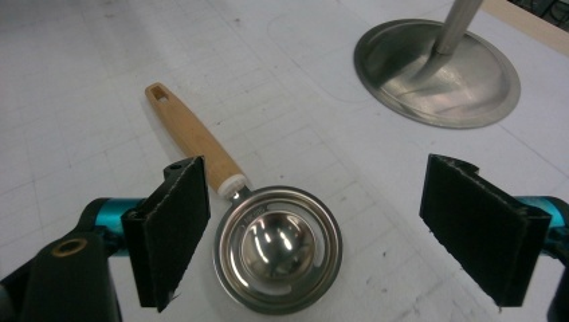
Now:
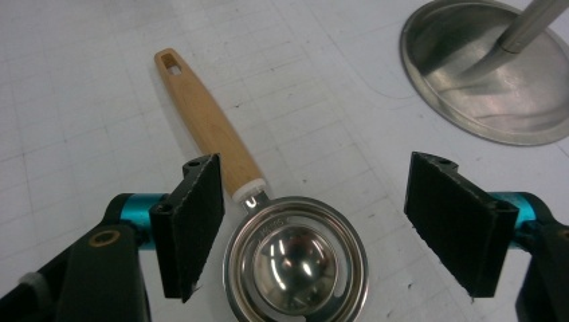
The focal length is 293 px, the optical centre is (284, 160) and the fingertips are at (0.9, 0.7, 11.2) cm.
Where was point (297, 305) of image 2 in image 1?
[278, 273]
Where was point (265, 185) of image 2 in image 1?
[245, 180]
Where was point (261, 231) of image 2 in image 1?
[245, 219]
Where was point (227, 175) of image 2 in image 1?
[211, 173]
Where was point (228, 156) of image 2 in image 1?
[212, 158]
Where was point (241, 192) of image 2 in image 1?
[224, 185]
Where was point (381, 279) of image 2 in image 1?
[358, 251]
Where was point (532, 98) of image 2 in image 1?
[469, 89]
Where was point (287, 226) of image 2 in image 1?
[268, 212]
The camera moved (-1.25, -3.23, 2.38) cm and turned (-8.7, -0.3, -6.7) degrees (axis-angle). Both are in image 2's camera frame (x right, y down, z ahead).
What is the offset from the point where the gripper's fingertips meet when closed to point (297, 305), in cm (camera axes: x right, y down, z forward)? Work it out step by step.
Same point in image 1: (278, 273)
Lens distortion: small
Corrected for the turn = (278, 273) rotated by (8.7, 0.3, 6.7) degrees = (270, 223)
Disparity in y = 223 - 305 = -82 px
Pixels from centre = 223 - 160 = 63 px
Depth = (focal length · move down - pixels from centre · move ahead) / disparity = (293 · (-3.23) - 63 · 2.38) / (-82) = (-946.39 - 149.94) / (-82) = -1096.33 / (-82) = 13.4 cm
Right of the camera = (x - centre x) · depth / focal length = (297 - 284) · 13.4 / 293 = 0.6 cm
Down from the camera = (y - centre y) · depth / focal length = (305 - 160) · 13.4 / 293 = 6.6 cm
Offset = (right, down, depth) - fingertips = (0.6, 6.6, 13.4) - (0.9, 0.7, 11.2) = (-0.3, 5.9, 2.2) cm
Between the fingers? no
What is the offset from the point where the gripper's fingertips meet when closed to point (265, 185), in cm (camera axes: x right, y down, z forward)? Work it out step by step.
Same point in image 1: (245, 180)
Lens distortion: small
Corrected for the turn = (245, 180) rotated by (8.7, 0.3, 6.7) degrees = (247, 131)
Disparity in y = 131 - 185 = -54 px
Pixels from centre = 131 - 160 = -29 px
Depth = (focal length · move down - pixels from centre · move ahead) / disparity = (293 · (-3.23) - (-29) · 2.38) / (-54) = (-946.39 - (-69.02)) / (-54) = -877.37 / (-54) = 16.2 cm
Right of the camera = (x - centre x) · depth / focal length = (265 - 284) · 16.2 / 293 = -1.1 cm
Down from the camera = (y - centre y) · depth / focal length = (185 - 160) · 16.2 / 293 = 1.4 cm
Offset = (right, down, depth) - fingertips = (-1.1, 1.4, 16.2) - (0.9, 0.7, 11.2) = (-2.0, 0.7, 5.0) cm
Between the fingers? no
